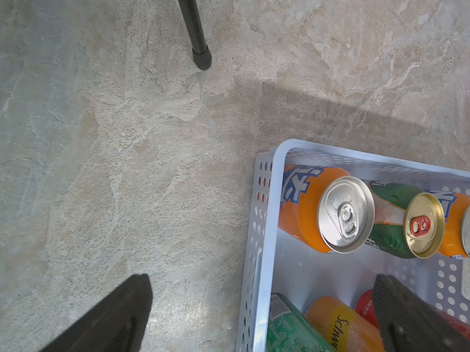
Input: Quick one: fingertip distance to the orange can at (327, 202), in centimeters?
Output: That's about 9.5 cm.
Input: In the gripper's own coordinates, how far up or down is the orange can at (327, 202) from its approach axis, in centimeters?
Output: The up/down move of the end effector in its own frame that lines it up with the orange can at (327, 202) is 2.6 cm down.
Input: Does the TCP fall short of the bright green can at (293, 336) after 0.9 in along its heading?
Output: yes
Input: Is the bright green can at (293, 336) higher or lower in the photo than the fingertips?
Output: The bright green can at (293, 336) is lower in the photo.
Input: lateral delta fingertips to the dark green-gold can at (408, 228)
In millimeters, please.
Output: About 125 mm to the right, I think.
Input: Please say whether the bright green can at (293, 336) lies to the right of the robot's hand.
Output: yes
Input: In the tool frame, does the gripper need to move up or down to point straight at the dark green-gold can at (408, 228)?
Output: Shift down.
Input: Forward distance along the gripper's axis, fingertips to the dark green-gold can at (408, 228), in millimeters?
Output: Still 93 mm.
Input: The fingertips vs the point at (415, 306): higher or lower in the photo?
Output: In the photo, the fingertips appear higher than the point at (415, 306).
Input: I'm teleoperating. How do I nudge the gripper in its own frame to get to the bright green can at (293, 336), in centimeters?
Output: Move 2.6 cm to the right, 13.9 cm down and 5.3 cm forward.
